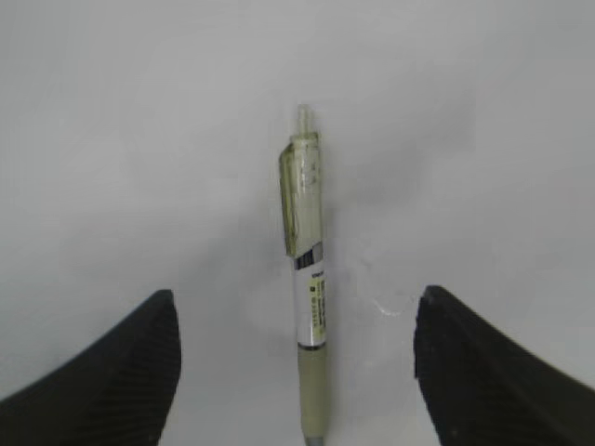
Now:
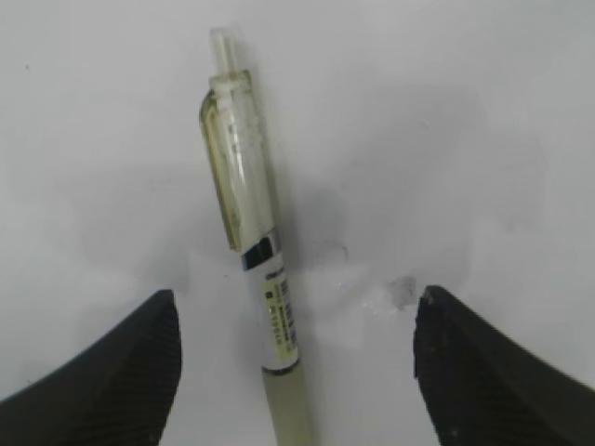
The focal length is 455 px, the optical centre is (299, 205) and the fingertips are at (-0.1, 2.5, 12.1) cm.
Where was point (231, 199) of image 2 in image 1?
[293, 218]
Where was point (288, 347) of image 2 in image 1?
[321, 329]
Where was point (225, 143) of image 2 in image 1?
[295, 179]
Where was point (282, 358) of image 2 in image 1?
[315, 337]
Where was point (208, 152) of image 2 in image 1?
[280, 184]
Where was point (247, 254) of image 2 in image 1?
[299, 258]
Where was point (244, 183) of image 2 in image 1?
[305, 207]
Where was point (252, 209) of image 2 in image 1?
[308, 226]
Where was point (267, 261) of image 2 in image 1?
[312, 265]
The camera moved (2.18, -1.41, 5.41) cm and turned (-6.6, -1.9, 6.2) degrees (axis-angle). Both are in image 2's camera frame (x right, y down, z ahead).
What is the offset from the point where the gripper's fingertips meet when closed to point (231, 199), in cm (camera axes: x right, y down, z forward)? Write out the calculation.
Match in image 1: (293, 218)
Lens distortion: small
With the camera's turn undone = (293, 218) rotated by (6.6, 1.9, -6.2) degrees = (307, 165)
Parallax in x = 307 - 231 = 76 px
Pixels from centre = 307 - 299 = 8 px
Depth = (focal length * move right - pixels from centre * move ahead) / parallax = (455 * 2.18 - 8 * 5.41) / 76 = (991.9 - 43.28) / 76 = 948.62 / 76 = 12.5 cm
Right of the camera = (x - centre x) * depth / focal length = (231 - 299) * 12.5 / 455 = -1.9 cm
Down from the camera = (y - centre y) * depth / focal length = (199 - 205) * 12.5 / 455 = -0.2 cm
Offset = (right, down, depth) - fingertips = (-1.9, -0.2, 12.5) - (-0.1, 2.5, 12.1) = (-1.8, -2.7, 0.4) cm
Between the fingers? no
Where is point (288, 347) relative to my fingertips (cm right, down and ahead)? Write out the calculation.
Match in image 1: (321, 329)
Lens distortion: small
With the camera's turn undone = (321, 329) rotated by (6.6, 1.9, -6.2) degrees = (346, 271)
Parallax in y = 271 - 347 = -76 px
Pixels from centre = 271 - 205 = 66 px
Depth = (focal length * move down - pixels from centre * move ahead) / parallax = (455 * (-1.41) - 66 * 5.41) / (-76) = (-641.55 - 357.06) / (-76) = -998.61 / (-76) = 13.1 cm
Right of the camera = (x - centre x) * depth / focal length = (288 - 299) * 13.1 / 455 = -0.3 cm
Down from the camera = (y - centre y) * depth / focal length = (347 - 205) * 13.1 / 455 = 4.1 cm
Offset = (right, down, depth) - fingertips = (-0.3, 4.1, 13.1) - (-0.1, 2.5, 12.1) = (-0.2, 1.6, 1.0) cm
Between the fingers? maybe
